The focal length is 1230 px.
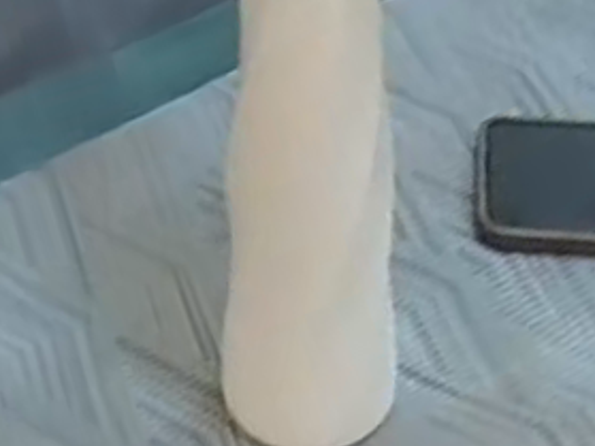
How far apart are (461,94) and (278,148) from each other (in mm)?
258

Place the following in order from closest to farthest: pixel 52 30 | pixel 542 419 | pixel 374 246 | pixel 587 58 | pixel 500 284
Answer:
pixel 374 246
pixel 542 419
pixel 500 284
pixel 587 58
pixel 52 30

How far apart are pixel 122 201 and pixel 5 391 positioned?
0.12m

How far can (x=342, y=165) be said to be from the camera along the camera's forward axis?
40.5 cm

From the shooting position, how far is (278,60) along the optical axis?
386 millimetres

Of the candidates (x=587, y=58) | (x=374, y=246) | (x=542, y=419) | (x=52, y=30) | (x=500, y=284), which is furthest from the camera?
(x=52, y=30)

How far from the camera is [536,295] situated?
55.4cm

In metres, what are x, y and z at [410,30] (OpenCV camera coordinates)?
(0.063, -0.106, 0.687)

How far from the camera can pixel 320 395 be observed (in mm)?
462

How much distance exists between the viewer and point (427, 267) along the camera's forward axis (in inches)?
22.30

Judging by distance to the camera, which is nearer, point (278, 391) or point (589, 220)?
point (278, 391)

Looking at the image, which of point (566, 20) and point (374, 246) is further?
point (566, 20)

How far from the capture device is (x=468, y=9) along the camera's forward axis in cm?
69.8

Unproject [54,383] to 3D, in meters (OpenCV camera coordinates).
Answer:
(-0.102, 0.067, 0.519)

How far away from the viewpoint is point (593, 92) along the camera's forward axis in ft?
2.12

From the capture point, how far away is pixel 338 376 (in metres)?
0.46

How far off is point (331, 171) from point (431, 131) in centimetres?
22.8

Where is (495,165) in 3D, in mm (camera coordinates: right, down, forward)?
(96, -28, 595)

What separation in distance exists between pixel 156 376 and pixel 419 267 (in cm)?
13.2

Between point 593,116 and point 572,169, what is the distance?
49 millimetres

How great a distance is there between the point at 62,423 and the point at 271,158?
165mm

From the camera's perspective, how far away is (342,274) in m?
0.43

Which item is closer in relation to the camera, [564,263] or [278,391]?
[278,391]
